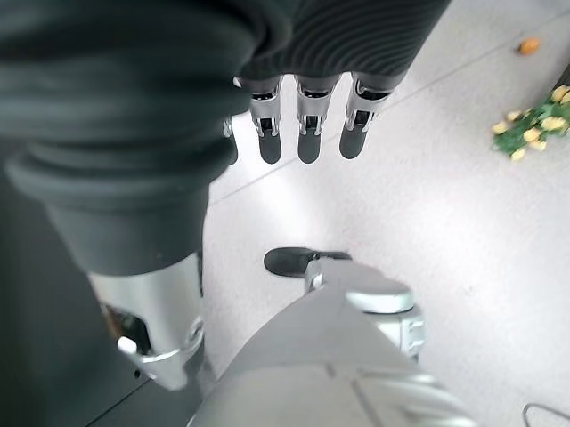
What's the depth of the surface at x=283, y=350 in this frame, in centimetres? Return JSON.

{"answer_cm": 15.5}

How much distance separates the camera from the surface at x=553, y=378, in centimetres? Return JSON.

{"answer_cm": 48.3}

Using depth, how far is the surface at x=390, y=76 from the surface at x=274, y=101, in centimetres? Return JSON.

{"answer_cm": 6.4}

